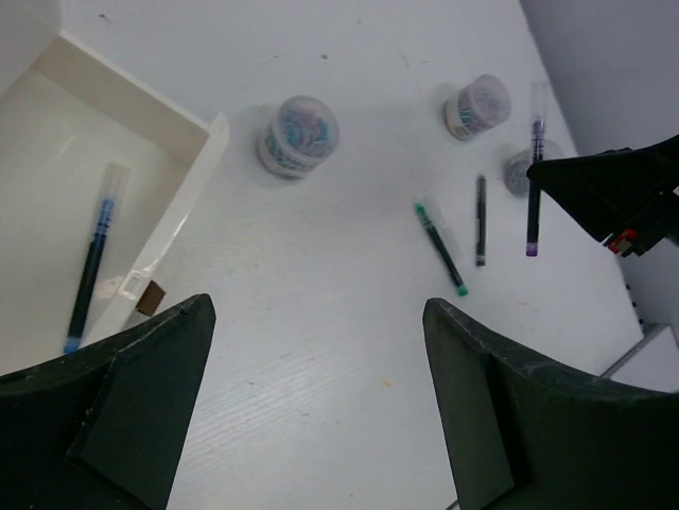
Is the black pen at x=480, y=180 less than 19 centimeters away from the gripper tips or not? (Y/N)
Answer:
N
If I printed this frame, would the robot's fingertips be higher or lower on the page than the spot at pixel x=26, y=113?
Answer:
lower
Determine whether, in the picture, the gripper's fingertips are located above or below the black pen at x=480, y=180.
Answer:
below
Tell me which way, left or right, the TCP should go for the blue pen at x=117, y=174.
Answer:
left
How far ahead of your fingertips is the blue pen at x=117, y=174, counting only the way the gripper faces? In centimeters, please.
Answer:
17.5
